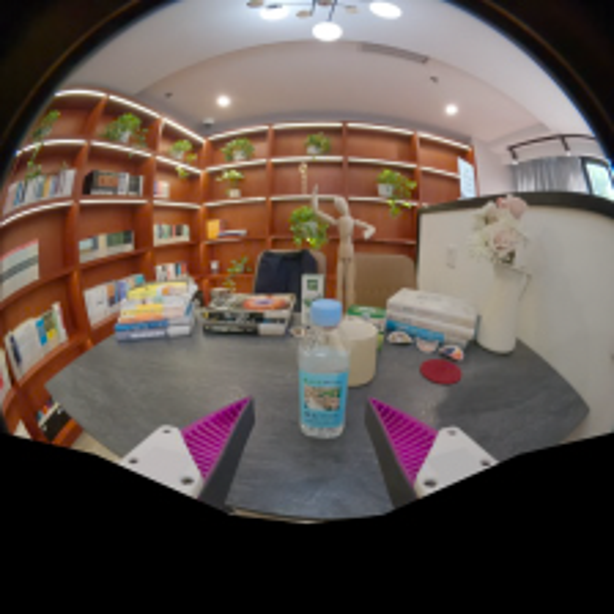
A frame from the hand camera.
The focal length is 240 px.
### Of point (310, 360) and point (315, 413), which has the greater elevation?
point (310, 360)

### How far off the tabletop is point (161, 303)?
7.3 centimetres

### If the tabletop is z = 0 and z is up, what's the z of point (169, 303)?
7.2 centimetres

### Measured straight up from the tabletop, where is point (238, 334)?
0.0 centimetres

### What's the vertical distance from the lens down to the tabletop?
23.2 centimetres

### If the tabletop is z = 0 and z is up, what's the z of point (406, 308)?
6.9 centimetres

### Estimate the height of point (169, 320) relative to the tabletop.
3.8 centimetres

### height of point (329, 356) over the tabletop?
11.5 centimetres

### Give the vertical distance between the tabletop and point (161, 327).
2.4 centimetres

